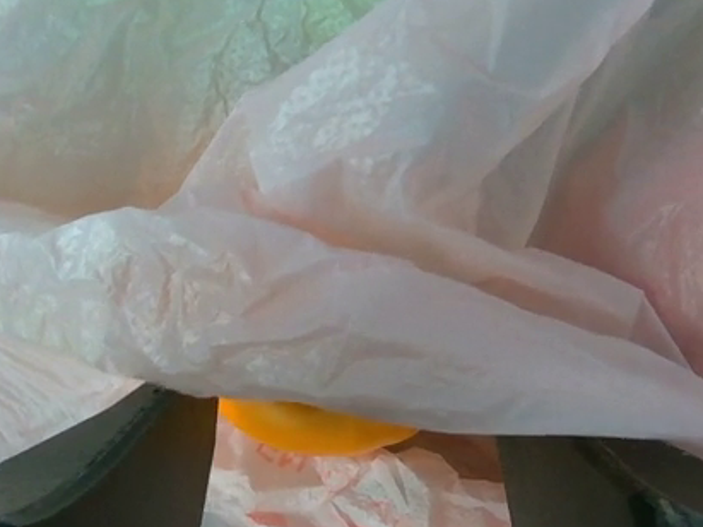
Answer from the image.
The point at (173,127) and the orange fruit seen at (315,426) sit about 63 millimetres from each other.
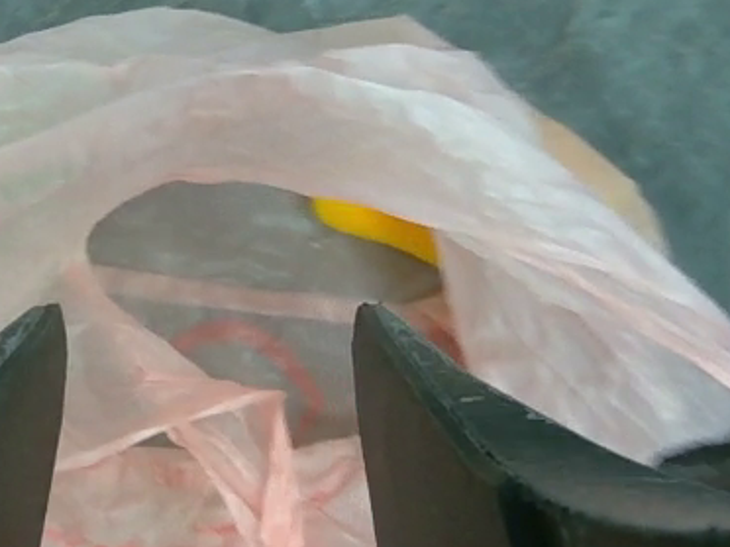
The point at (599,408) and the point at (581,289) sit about 37 millimetres from each other.
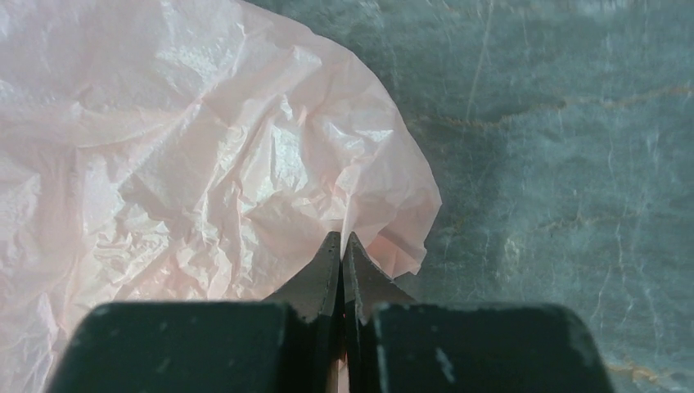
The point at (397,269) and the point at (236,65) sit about 134 millimetres from each other.
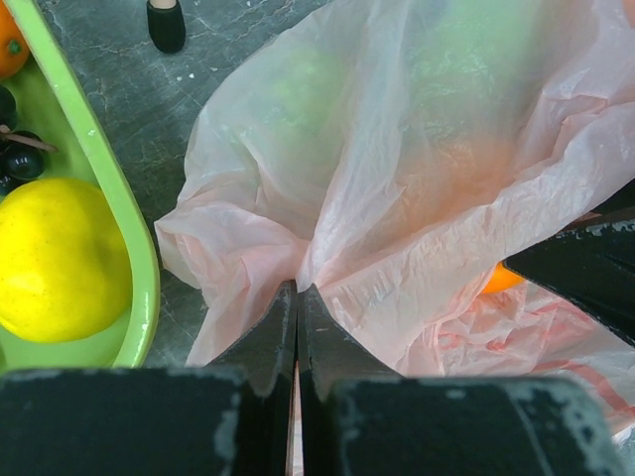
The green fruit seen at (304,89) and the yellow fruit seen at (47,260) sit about 123 millimetres from each other.
